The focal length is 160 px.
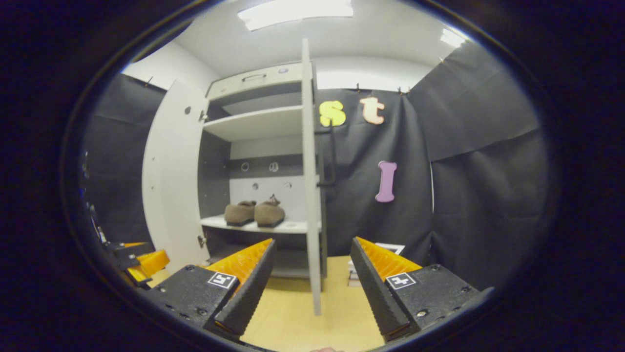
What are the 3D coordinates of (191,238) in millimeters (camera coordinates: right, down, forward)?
(-458, 250, 406)

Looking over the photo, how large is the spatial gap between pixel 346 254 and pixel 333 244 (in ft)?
0.437

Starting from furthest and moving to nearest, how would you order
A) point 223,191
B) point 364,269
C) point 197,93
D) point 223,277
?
point 223,191
point 197,93
point 364,269
point 223,277

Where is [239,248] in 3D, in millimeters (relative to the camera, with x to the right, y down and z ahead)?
(-368, 388, 644)

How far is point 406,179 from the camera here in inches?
35.50

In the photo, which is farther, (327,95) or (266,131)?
(327,95)

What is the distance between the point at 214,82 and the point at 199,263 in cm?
94.6

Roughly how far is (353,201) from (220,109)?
0.978 m

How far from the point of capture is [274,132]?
715 mm

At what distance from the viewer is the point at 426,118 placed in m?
0.797

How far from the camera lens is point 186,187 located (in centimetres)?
43.4

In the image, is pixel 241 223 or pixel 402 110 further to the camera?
pixel 402 110

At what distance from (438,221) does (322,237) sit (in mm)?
890

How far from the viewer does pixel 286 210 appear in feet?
2.415

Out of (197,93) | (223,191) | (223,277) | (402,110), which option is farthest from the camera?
(402,110)

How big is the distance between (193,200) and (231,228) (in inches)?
8.08

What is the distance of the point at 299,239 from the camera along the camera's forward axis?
0.702 m

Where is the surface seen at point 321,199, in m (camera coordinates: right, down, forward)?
(0.023, 0.067, 0.461)

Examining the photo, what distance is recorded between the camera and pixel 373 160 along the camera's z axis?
937 mm

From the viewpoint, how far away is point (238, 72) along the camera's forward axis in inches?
20.43

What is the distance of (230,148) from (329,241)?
900 millimetres

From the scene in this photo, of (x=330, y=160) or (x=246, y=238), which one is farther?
(x=330, y=160)

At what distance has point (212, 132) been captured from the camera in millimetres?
601
